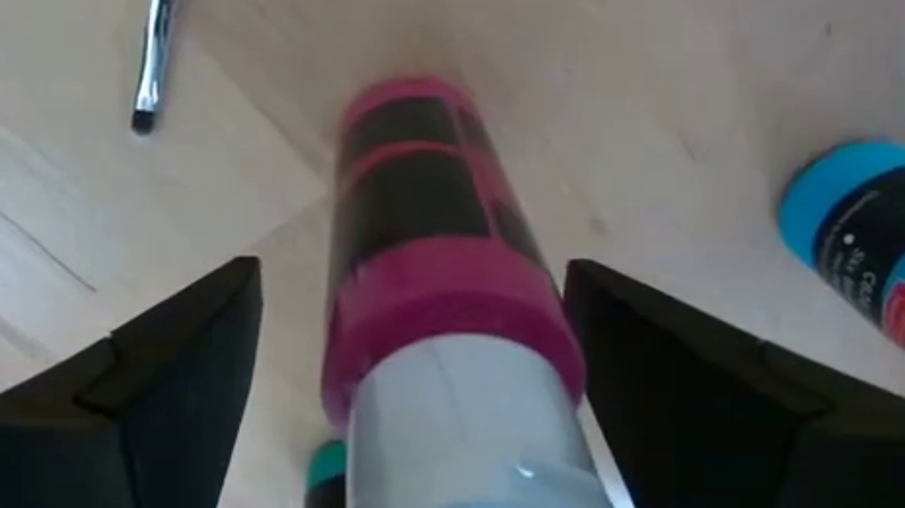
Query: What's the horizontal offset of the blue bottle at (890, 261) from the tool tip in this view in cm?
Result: 9.3 cm right
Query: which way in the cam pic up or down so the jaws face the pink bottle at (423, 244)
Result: up
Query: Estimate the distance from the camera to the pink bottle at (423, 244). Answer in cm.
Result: 7.9 cm
